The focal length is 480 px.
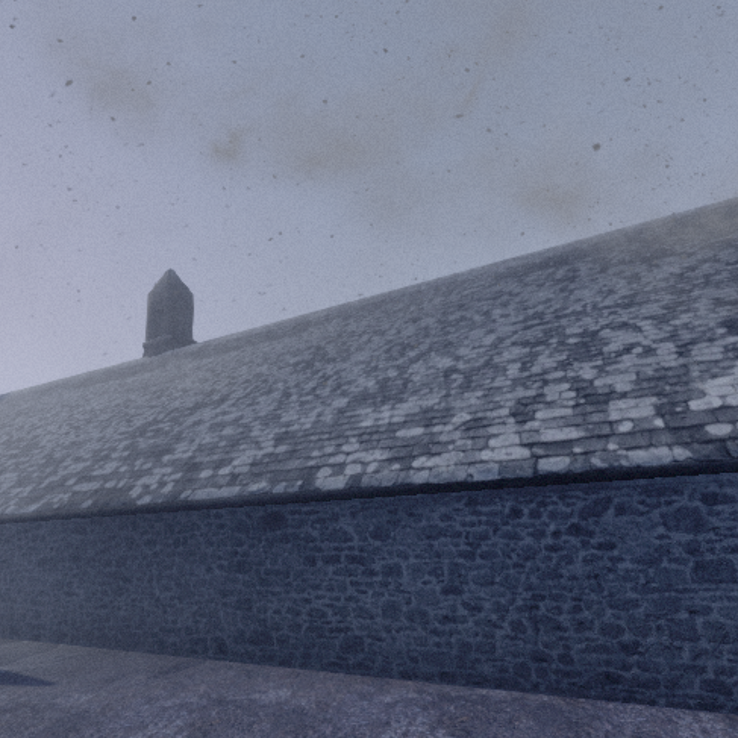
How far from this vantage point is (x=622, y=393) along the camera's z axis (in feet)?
25.2

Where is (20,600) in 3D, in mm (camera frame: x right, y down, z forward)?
(-8562, 5693, 12200)

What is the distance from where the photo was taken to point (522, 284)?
501 inches

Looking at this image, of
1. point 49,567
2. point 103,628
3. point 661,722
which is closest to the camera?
point 661,722

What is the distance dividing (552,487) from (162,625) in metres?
8.16

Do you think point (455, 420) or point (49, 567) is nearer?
point (455, 420)

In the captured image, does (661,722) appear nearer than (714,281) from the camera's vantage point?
Yes

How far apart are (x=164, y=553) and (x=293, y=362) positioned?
6.10 meters

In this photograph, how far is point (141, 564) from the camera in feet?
34.5

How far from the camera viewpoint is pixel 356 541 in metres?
8.27

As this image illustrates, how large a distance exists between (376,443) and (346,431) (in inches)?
38.7

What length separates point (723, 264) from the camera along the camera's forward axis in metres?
9.63

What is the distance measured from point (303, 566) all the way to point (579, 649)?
4511mm

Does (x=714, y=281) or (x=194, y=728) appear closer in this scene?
(x=194, y=728)

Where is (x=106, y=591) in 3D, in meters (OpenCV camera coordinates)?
(-5.74, 4.88, 10.85)

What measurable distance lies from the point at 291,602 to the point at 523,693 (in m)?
4.00

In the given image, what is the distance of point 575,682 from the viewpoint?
21.3ft

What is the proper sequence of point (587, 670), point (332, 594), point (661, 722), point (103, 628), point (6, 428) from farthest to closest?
point (6, 428) > point (103, 628) > point (332, 594) > point (587, 670) > point (661, 722)

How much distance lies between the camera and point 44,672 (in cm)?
940

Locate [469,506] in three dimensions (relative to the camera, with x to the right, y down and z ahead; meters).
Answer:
(1.55, 2.12, 7.50)

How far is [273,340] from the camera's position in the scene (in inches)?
682

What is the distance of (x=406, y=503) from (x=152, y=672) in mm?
5601

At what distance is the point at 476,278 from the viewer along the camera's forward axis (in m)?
14.5
